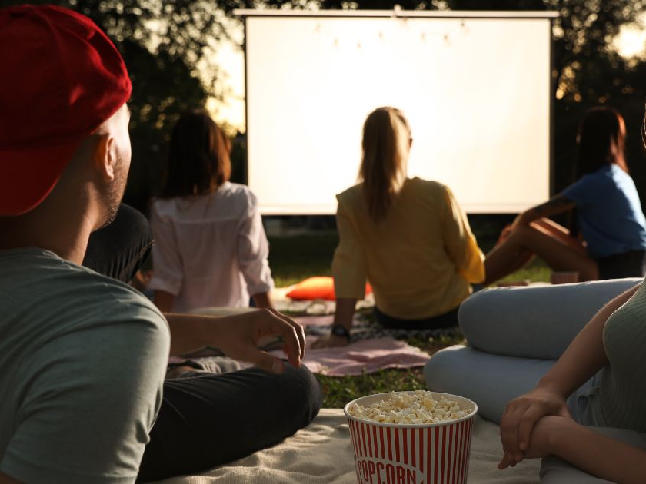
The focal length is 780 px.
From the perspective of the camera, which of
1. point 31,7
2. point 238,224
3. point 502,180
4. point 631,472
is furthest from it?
point 502,180

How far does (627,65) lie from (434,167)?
1275 cm

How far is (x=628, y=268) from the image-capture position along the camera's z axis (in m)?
4.21

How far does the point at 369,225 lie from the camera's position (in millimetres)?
4043

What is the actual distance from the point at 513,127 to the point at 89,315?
5.57 m

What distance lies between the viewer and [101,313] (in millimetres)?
768

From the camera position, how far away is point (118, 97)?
88cm

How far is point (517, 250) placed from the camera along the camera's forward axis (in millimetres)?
4641

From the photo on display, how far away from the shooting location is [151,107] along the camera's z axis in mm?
13685

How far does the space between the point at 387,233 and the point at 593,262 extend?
1.22 m

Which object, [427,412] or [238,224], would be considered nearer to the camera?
[427,412]

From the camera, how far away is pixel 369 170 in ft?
12.8

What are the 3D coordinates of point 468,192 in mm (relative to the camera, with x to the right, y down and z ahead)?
(1135, -386, 6060)

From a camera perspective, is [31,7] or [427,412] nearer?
[31,7]

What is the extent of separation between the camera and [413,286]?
404cm

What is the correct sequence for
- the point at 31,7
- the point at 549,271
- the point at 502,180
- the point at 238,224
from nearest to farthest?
the point at 31,7, the point at 238,224, the point at 502,180, the point at 549,271

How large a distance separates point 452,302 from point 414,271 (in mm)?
274

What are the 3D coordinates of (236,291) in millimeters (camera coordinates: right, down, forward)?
(-440, 252, 3979)

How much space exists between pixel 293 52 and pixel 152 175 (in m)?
9.56

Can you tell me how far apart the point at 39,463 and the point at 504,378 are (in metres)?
1.54

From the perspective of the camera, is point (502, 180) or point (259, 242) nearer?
point (259, 242)

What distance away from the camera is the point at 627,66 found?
16.8 metres

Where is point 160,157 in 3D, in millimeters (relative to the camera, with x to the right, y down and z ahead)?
(-3062, -1600, 14757)
